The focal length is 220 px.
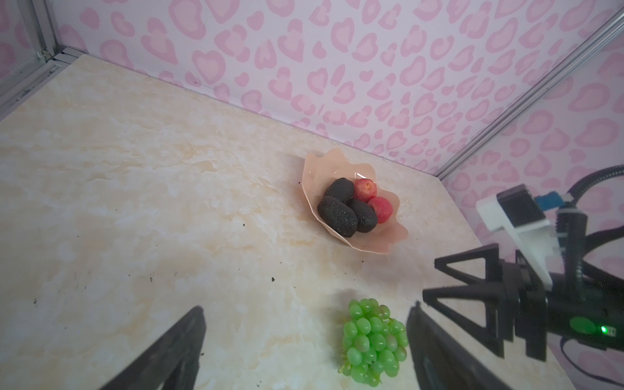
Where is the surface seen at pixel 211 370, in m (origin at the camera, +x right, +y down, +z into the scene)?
(-0.104, 0.185, 0.245)

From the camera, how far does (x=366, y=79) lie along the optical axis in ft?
1.951

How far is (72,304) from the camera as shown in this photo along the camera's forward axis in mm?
228

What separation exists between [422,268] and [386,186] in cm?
24.0

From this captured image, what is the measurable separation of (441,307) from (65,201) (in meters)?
0.480

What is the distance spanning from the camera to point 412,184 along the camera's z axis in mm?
745

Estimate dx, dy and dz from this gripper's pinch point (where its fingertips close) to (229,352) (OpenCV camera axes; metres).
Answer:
(-0.088, 0.126, 0.167)

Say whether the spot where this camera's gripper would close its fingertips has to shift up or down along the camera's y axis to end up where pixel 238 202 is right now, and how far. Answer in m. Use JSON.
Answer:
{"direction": "up", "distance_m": 0.037}

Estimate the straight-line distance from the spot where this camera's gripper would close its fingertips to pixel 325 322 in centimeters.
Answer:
27.4

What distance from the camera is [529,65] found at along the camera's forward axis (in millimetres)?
624

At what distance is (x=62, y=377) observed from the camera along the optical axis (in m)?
0.198

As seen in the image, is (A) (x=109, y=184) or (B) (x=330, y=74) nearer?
(A) (x=109, y=184)

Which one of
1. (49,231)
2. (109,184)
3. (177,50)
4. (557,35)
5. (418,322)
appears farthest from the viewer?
(557,35)

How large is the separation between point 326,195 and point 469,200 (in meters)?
0.680

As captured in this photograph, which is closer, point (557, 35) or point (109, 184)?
point (109, 184)

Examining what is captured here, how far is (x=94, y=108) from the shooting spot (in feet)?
1.241

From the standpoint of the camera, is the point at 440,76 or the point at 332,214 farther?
the point at 440,76

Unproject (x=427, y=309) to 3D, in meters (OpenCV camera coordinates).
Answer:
(0.250, 0.218, 0.442)

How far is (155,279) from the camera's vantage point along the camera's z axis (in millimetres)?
272

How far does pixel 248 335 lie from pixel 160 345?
0.243 metres

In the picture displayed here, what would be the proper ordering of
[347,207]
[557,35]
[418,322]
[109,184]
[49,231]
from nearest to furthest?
1. [418,322]
2. [49,231]
3. [109,184]
4. [347,207]
5. [557,35]

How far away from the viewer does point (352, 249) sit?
446 millimetres

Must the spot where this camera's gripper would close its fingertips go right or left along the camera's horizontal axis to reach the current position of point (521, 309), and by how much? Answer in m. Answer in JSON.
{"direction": "right", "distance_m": 0.207}

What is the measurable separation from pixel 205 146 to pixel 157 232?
0.629 ft

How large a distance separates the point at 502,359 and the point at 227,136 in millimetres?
724

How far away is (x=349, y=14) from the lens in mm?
486

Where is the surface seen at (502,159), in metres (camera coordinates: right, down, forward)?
(0.676, -0.111, 0.744)
